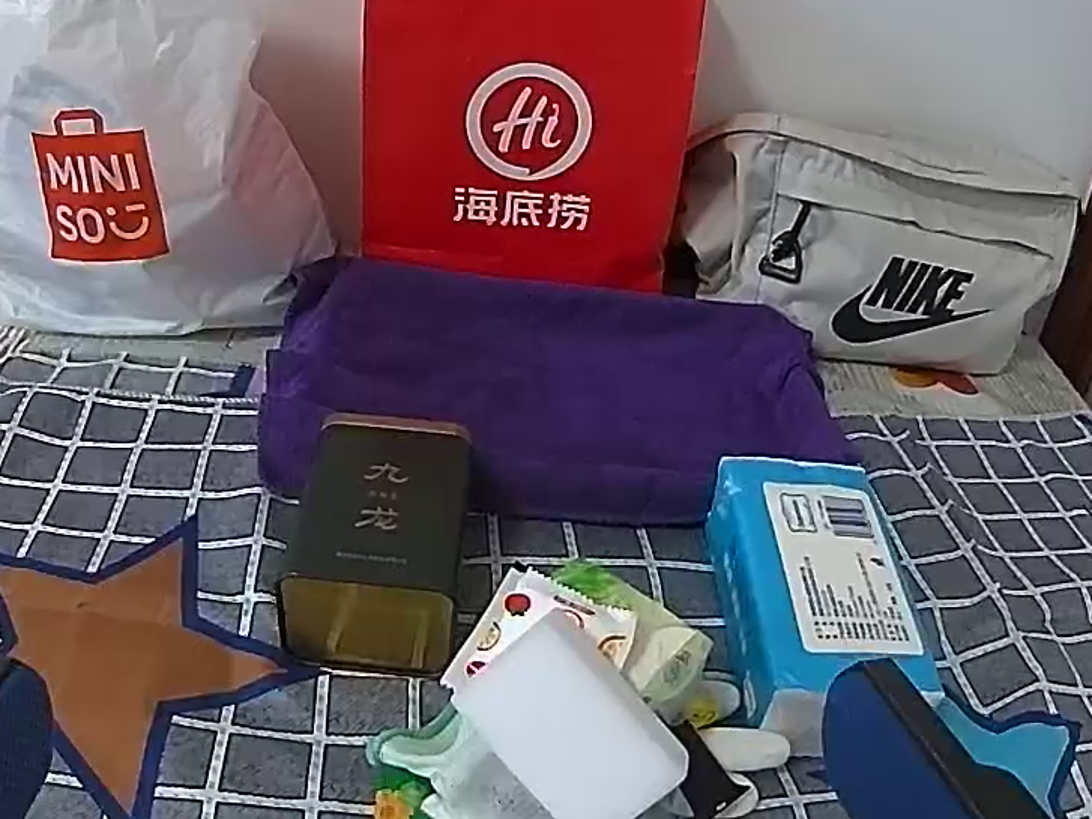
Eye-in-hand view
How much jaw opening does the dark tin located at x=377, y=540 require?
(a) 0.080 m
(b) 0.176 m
a
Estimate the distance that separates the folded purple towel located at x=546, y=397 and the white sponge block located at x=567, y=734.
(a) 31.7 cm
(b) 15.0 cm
a
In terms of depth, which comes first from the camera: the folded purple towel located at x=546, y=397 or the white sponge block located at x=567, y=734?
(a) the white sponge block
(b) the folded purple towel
a
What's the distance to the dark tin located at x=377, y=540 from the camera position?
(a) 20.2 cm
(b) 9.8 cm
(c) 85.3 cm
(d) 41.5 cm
d
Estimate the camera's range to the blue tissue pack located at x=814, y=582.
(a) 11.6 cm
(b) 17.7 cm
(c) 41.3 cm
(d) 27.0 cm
c
